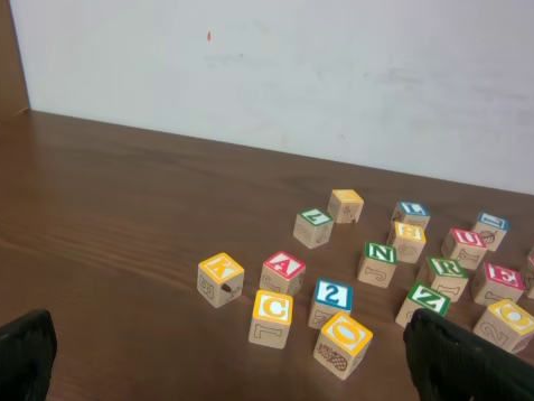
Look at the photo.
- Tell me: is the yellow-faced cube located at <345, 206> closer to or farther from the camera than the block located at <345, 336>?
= farther
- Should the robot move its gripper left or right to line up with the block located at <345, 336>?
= right
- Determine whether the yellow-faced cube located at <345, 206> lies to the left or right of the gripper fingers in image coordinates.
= right
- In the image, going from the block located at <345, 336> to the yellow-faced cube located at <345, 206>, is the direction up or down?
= up
